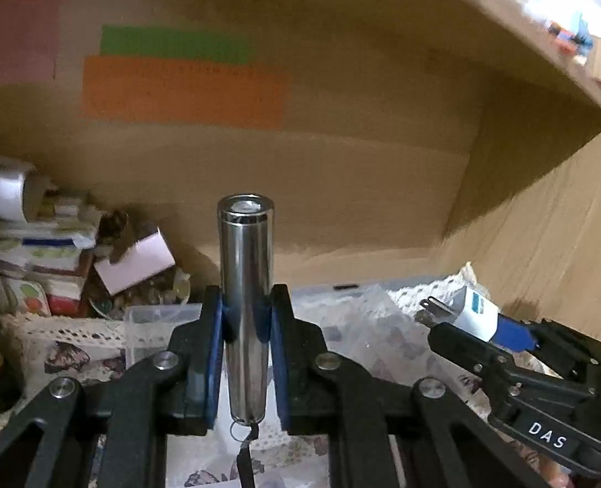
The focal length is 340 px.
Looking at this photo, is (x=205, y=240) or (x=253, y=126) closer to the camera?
(x=253, y=126)

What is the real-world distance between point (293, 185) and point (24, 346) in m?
0.338

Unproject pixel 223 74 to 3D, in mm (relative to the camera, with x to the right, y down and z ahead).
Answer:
(-70, -162, 290)

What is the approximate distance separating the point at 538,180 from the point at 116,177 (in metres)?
0.511

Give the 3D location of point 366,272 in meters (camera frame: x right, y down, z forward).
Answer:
(0.102, 0.044, 0.518)

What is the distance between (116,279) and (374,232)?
34.3cm

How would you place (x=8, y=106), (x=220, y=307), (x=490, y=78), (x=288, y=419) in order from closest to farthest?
(x=288, y=419) → (x=220, y=307) → (x=8, y=106) → (x=490, y=78)

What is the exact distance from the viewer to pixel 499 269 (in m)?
0.434

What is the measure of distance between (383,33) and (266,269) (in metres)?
0.338

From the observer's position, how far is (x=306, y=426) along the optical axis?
0.069 m

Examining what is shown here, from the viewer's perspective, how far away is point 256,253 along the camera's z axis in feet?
0.323

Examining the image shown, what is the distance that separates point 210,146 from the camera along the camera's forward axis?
326 mm

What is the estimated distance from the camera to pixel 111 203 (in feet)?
1.031

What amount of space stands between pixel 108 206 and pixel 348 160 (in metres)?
0.279

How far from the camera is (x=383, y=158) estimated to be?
417 mm

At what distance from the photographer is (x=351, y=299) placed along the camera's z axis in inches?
13.94

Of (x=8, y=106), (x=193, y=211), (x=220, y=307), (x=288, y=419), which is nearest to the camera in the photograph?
(x=288, y=419)

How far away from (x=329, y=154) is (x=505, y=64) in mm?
228

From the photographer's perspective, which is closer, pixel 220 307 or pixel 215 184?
pixel 220 307

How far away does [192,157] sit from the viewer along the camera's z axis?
32.5 centimetres

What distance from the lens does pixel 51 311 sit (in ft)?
0.767

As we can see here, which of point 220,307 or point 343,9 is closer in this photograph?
point 220,307

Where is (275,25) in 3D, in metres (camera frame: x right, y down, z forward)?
(-0.018, -0.209, 0.279)
